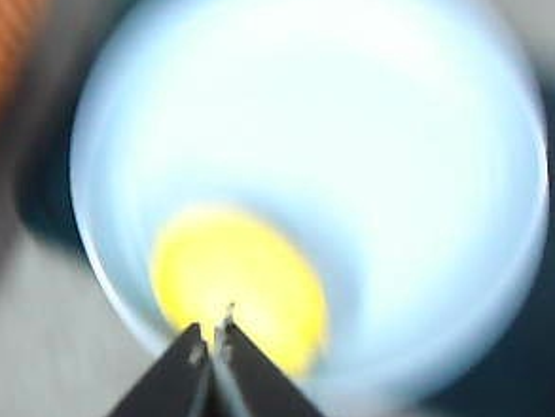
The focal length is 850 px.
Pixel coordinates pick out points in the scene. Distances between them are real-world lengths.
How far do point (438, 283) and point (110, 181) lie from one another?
0.150 m

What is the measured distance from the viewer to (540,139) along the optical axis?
0.361 m

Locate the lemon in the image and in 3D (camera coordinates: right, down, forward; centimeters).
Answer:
[239,287], at (-1.4, 3.0, 32.2)

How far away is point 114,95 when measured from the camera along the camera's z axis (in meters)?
0.386

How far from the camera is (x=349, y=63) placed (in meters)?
0.405

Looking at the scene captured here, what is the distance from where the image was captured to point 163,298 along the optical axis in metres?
0.340

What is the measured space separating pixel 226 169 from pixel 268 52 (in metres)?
0.062

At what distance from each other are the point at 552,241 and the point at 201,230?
0.154m

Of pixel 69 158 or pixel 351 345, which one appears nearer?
pixel 351 345

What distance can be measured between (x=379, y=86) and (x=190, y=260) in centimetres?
13.3

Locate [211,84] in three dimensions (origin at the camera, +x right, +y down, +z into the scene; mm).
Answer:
(-32, -60, 405)

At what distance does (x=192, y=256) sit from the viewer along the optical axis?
12.97 inches

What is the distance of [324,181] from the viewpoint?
1.282 feet

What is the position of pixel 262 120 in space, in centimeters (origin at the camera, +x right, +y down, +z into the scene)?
(-0.7, -4.2, 40.2)

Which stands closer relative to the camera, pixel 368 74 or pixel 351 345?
pixel 351 345

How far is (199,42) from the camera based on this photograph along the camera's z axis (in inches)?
15.91

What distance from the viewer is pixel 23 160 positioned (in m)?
0.412
